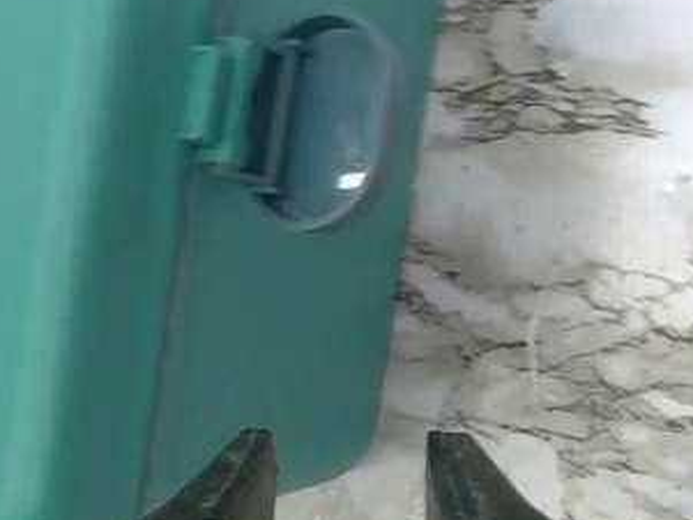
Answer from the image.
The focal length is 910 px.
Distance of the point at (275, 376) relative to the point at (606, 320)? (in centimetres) 10.6 cm
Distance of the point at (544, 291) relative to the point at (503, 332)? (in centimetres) 1.9 cm
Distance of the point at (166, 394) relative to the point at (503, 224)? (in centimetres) 13.8 cm
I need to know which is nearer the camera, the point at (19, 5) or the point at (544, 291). the point at (19, 5)
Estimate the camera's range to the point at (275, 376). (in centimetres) 23.7 cm
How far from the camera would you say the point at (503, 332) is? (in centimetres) 29.1 cm
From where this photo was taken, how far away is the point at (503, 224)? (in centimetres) 29.4 cm
